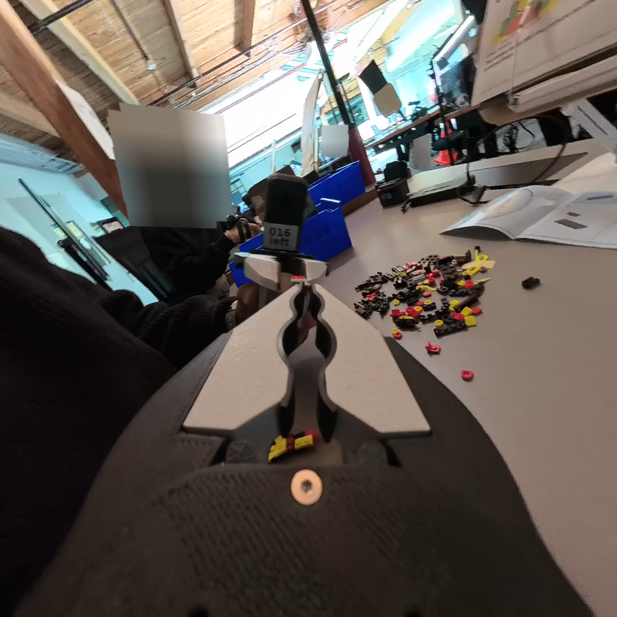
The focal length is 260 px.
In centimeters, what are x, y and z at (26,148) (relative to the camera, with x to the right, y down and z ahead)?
(-422.5, -239.8, 388.3)

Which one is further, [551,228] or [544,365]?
[551,228]

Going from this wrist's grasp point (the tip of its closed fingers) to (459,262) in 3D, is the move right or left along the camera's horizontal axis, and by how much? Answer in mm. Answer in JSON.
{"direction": "right", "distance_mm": 198}

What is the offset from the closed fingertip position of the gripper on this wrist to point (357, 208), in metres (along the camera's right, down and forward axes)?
(0.173, -0.343, 0.769)

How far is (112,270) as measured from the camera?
4136 millimetres

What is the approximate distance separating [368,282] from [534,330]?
0.221m

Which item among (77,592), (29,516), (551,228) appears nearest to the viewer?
(77,592)

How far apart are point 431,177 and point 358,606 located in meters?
0.917

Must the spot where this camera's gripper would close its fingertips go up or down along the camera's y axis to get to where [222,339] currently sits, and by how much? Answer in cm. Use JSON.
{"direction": "down", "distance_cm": 2.6}

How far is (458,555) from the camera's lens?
0.137 feet

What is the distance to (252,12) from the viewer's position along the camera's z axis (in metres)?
4.041

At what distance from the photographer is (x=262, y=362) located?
0.272ft

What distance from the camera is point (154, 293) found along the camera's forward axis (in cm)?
123.0

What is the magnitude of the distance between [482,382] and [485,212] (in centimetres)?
30.2

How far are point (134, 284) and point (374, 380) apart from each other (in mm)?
4949

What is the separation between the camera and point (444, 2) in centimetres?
466.9

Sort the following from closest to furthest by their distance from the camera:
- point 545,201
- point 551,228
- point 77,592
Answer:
point 77,592, point 551,228, point 545,201

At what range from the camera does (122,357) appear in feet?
0.887

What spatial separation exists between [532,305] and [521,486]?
0.534 feet

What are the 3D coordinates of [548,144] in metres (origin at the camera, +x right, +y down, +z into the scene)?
(1.669, -1.143, 1.803)

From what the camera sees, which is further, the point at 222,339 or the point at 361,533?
the point at 222,339

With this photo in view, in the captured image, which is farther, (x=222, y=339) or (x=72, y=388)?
(x=72, y=388)

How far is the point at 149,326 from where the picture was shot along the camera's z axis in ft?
1.168

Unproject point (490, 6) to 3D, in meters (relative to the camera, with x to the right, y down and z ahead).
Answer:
(0.229, -0.379, 0.325)

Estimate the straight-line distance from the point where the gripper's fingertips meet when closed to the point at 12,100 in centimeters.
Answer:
571.7

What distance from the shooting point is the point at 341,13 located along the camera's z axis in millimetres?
4967

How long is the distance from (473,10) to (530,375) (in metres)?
2.178
